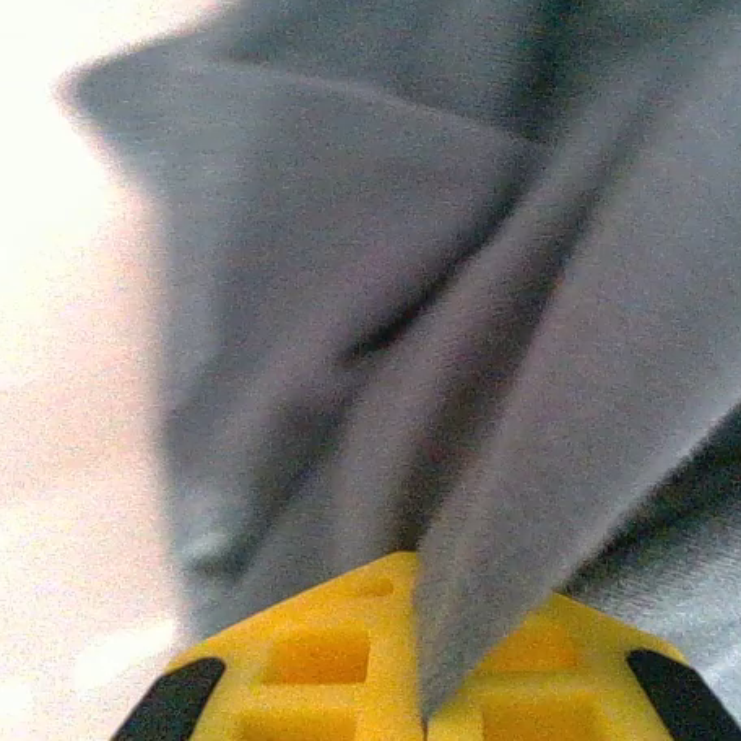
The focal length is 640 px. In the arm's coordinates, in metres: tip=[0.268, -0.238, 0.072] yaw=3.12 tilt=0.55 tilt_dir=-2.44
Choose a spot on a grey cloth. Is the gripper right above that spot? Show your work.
Grey cloth: at (533, 238)
Spot straight below the gripper: (391, 552)
Error right in the picture: about 0.030 m
Error up in the picture: about 0.053 m
Picture right, in the arm's axes = (cos(yaw), sin(yaw)) = (cos(3.12), sin(3.12)) = (-1.000, 0.022)
Picture up, in the arm's axes = (-sin(yaw), cos(yaw)) = (-0.022, -1.000)
Move = error right * picture right + error up * picture up = 0.030 * (-1.000, 0.022) + 0.053 * (-0.022, -1.000) = (-0.031, -0.052) m
New position = tip + move = (0.268, -0.238) + (-0.031, -0.052) = (0.237, -0.290) m
Length of the move = sqrt((-0.031)^2 + (-0.052)^2) = 0.061 m
Lined up (within 0.02 m)? 0.061 >= 0.02, so no
